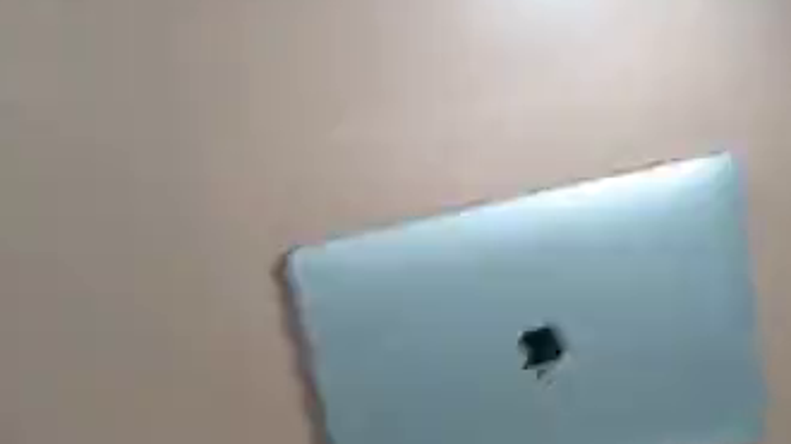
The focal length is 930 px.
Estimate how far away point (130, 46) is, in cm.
55.2
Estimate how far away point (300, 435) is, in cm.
62.4
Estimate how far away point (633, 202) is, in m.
0.604
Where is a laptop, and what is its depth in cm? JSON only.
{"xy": [550, 342], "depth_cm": 62.0}
